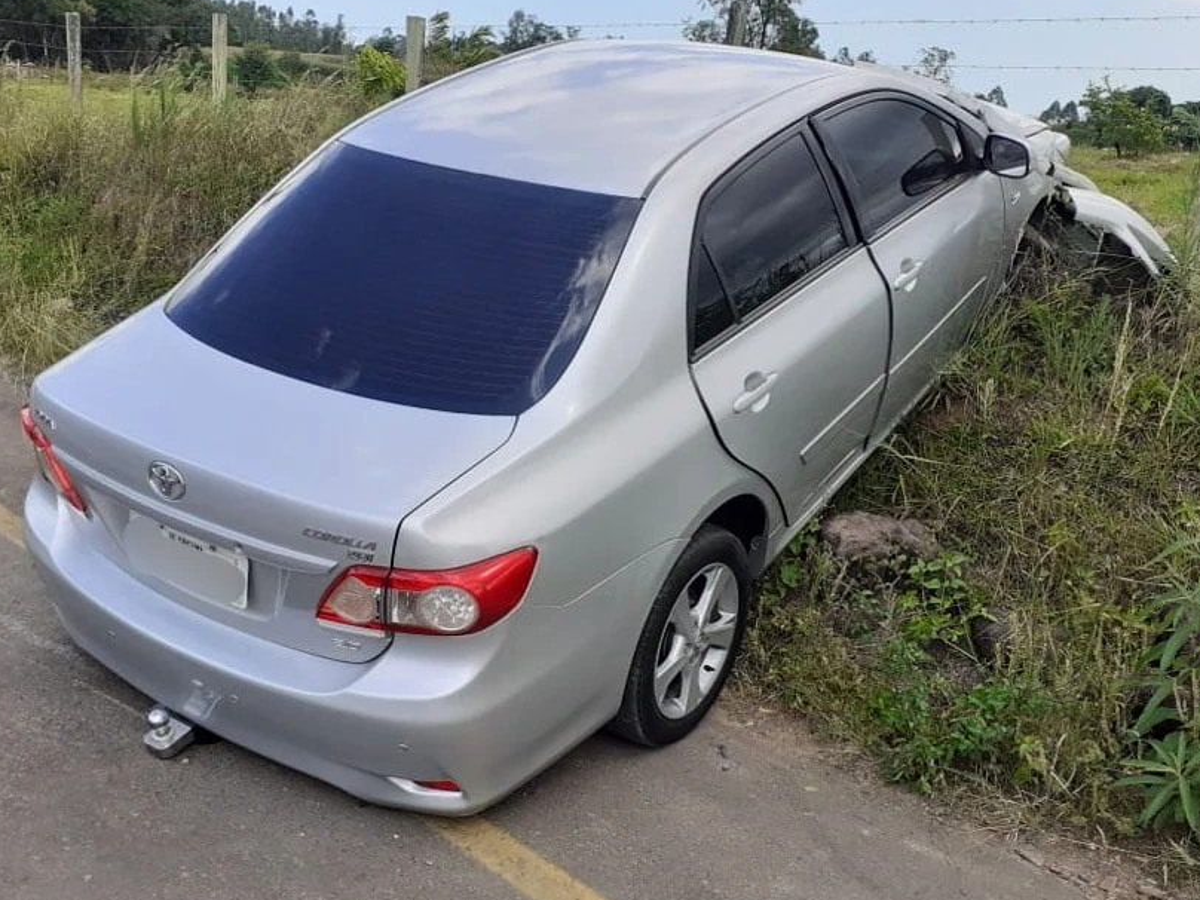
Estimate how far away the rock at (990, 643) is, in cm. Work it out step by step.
Endpoints: (988, 617), (988, 665)
Real size ≈ 15.4 cm
Size in pixels = 665 − 617 = 48 px
Focal length ≈ 1260 px
Depth = focal length × real size / size in pixels = 1260 × 15.4 / 48 = 404.2 cm
